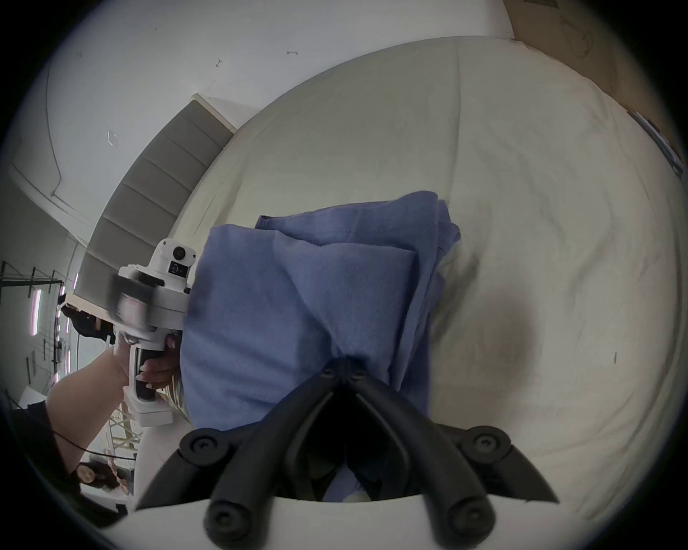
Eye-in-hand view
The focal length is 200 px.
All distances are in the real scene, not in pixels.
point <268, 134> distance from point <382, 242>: 45.7cm
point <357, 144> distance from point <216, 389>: 27.4cm
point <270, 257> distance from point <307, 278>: 4.6cm
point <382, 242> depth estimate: 12.1cm
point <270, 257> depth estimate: 15.2cm
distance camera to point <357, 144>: 18.8cm
